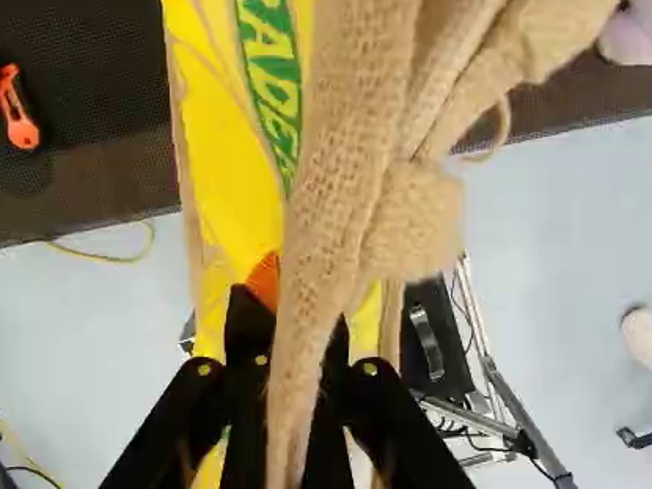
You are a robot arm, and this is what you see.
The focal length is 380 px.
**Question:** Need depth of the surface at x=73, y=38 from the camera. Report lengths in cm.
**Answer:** Roughly 39.8 cm from the viewpoint.

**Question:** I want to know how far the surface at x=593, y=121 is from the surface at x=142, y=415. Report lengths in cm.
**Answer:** I get 168.7 cm.

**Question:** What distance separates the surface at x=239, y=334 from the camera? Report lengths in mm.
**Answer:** Somewhere near 138 mm.

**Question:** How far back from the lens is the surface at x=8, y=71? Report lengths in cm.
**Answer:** Looks like 39.7 cm.

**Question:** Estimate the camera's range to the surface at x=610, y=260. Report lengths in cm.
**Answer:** 138.6 cm from the camera.

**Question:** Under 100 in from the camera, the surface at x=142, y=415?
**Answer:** Yes.

